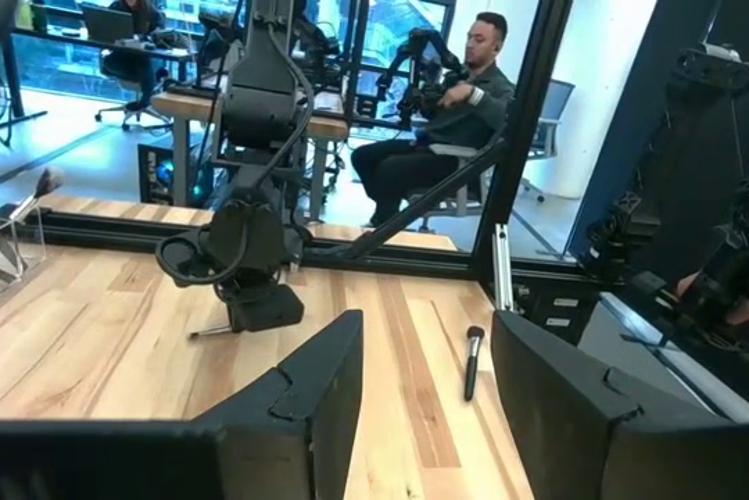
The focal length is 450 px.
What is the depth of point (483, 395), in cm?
51.0
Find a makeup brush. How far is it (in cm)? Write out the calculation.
Location: (49, 182)
Edge pixels: (11, 219), (61, 169)
Span in pixels = sqrt((61 - 11)^2 + (219 - 169)^2) = 71 px
True span ≈ 8.8 cm
Depth = focal length * true span / span in pixels = 450 * 8.8 / 71 = 55.8 cm
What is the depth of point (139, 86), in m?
3.630
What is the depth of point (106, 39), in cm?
339.3
